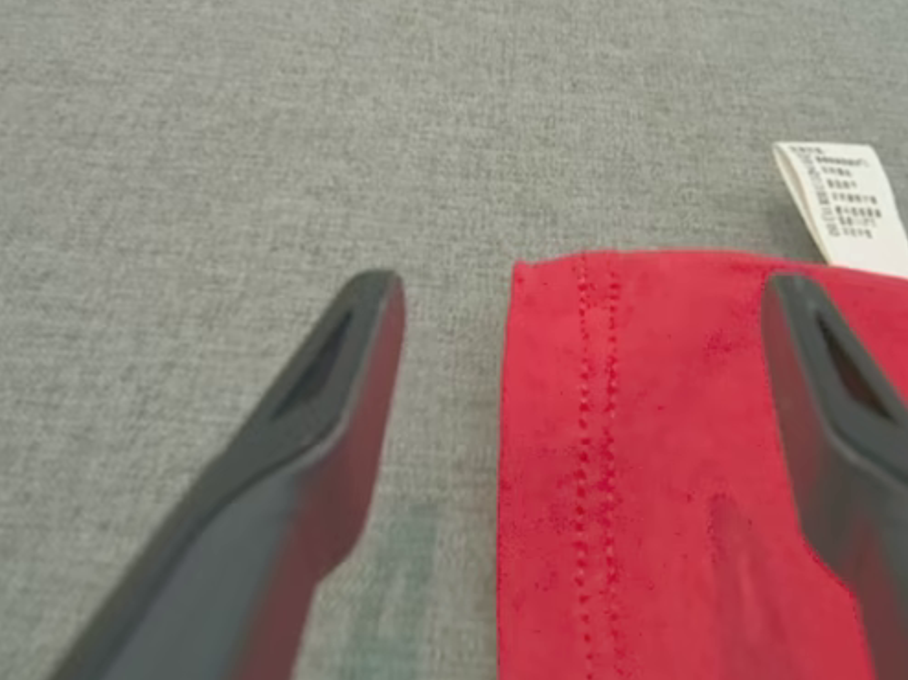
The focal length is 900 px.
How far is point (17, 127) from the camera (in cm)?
18.3
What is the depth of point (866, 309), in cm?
15.6
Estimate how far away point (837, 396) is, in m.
0.085
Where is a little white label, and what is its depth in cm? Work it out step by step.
Position in the image: (837, 179)
Endpoints: (818, 142), (879, 272)
Size in the image = sqrt((879 - 818)**2 + (272 - 142)**2) = 144 px
Real size ~ 2.9 cm
Distance from the camera = focal length * real size / size in the image = 900 * 2.9 / 144 = 18.1 cm
